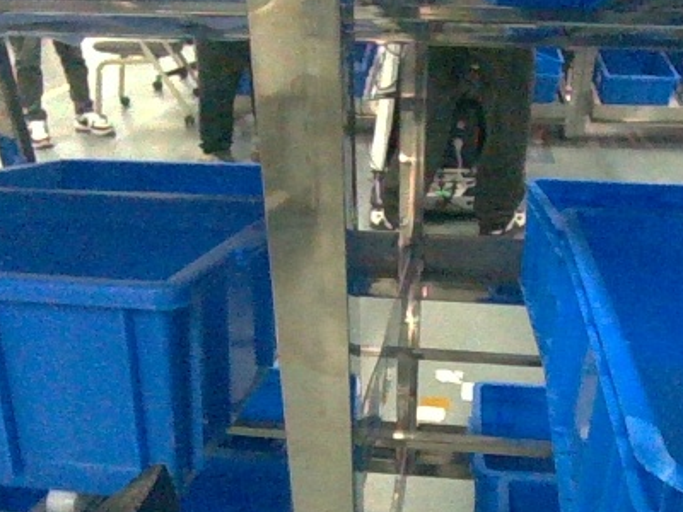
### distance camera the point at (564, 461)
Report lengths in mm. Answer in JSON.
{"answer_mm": 459}

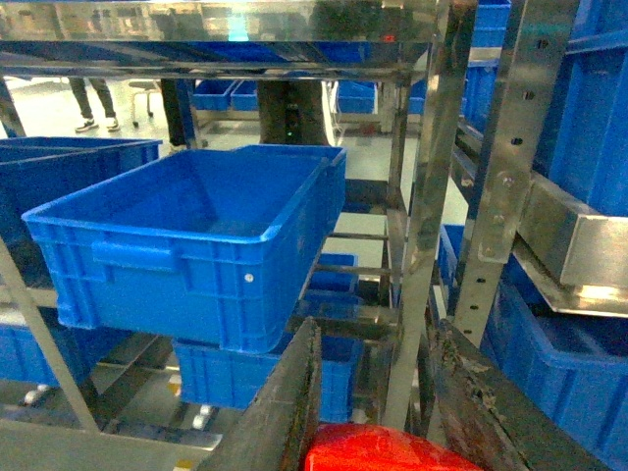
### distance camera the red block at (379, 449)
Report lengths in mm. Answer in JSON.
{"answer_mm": 69}

